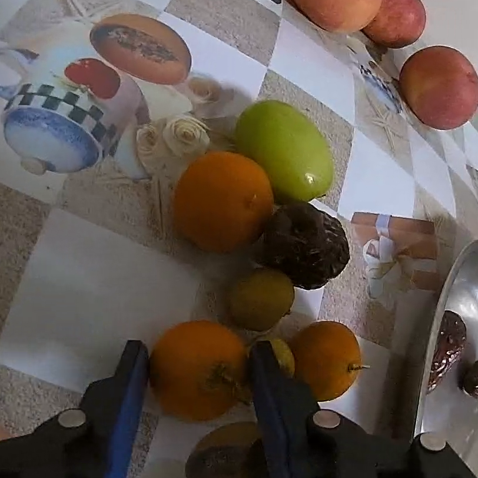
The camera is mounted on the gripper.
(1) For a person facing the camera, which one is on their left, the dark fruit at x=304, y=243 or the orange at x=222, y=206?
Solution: the dark fruit
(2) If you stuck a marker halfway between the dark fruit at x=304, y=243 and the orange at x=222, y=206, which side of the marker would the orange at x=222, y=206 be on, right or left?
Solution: left
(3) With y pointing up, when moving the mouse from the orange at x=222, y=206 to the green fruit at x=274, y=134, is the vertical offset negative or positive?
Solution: positive
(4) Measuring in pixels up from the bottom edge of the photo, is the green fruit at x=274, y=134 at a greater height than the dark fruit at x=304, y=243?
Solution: yes
